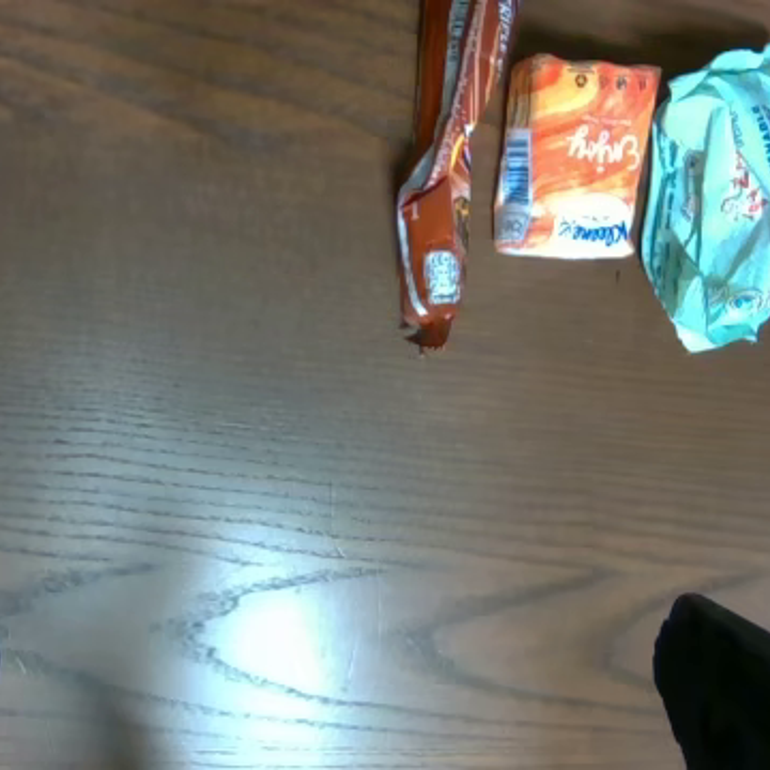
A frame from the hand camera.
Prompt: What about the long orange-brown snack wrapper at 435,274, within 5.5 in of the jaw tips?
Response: No

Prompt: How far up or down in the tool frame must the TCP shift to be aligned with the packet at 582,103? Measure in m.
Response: 0.054 m up

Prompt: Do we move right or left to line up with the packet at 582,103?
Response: Right

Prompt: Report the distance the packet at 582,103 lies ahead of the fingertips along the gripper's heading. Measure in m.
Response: 0.206 m

